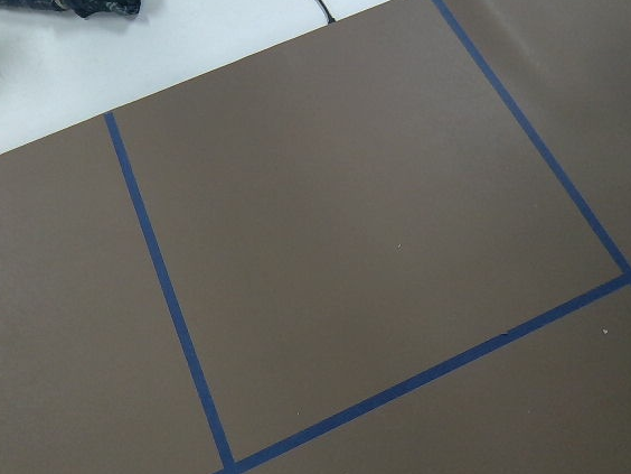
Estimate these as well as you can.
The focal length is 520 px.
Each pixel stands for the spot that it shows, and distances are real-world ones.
measured distance the point at (101,371) to the point at (201,414): 4 inches
depth at the point at (301,327): 19 inches
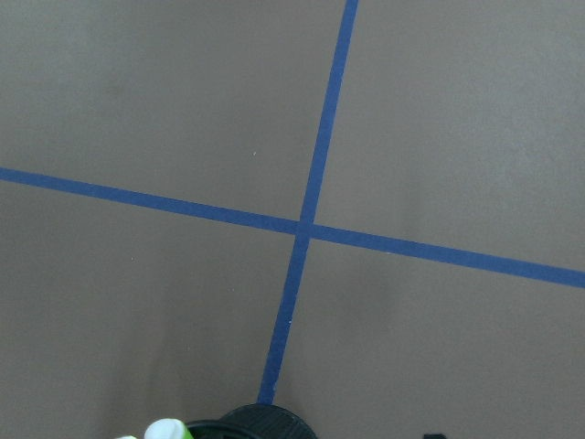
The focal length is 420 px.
measured distance the point at (305,250) to the point at (272,196): 2 inches
depth at the point at (499,286): 10 inches
